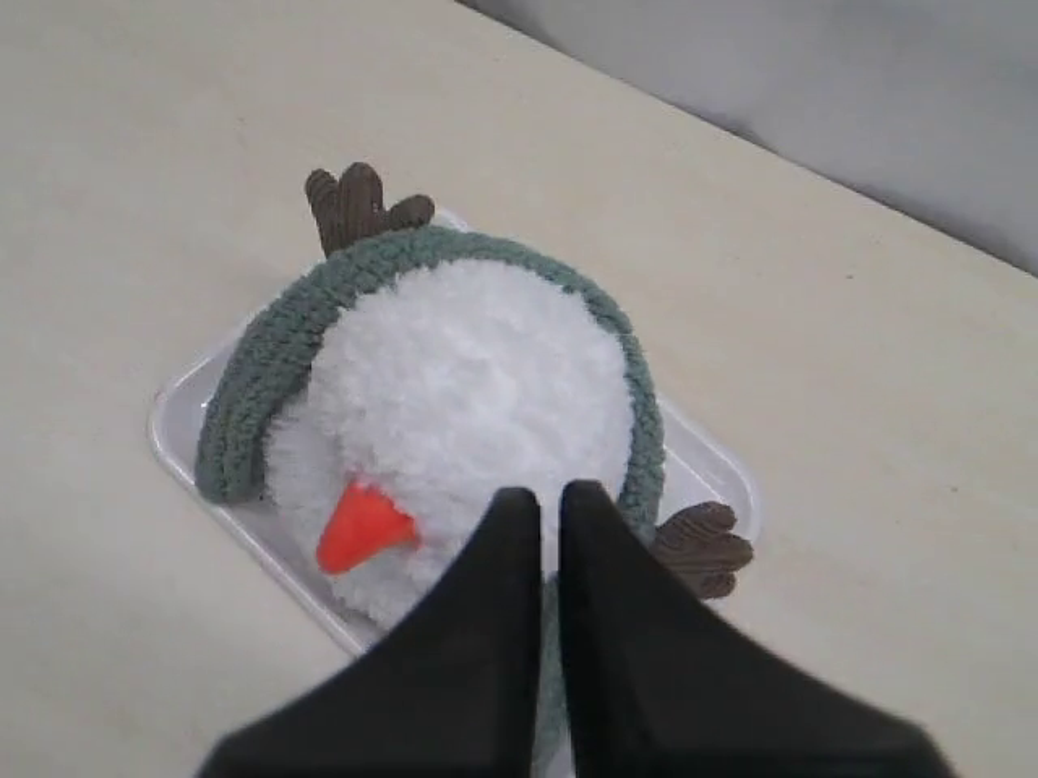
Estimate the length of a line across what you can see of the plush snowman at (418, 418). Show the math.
Actual size ≈ 15.6 cm
Opposite edges: (245, 332), (653, 536)
Size in pixels = √((653 - 245)² + (536 - 332)²) = 456 px
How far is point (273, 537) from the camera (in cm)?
37.6
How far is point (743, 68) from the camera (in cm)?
47.9
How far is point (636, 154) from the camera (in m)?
0.497
